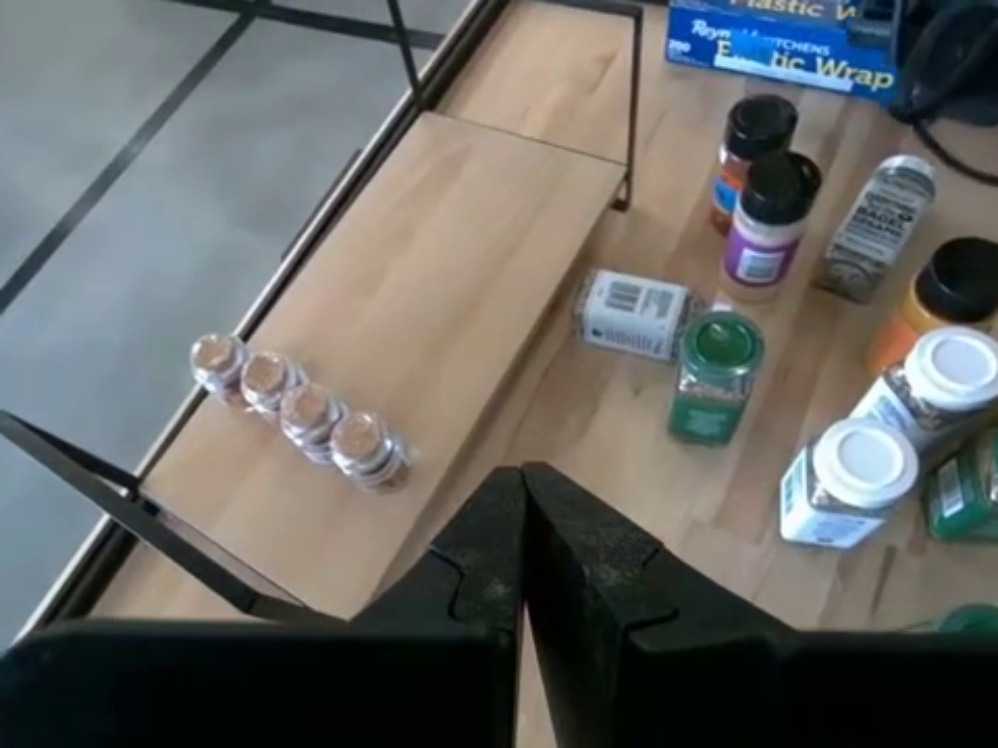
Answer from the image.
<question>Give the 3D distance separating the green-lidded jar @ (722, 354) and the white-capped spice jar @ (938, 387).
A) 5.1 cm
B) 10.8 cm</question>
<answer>B</answer>
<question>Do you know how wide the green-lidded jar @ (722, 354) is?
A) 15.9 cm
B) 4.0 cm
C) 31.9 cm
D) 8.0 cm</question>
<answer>B</answer>
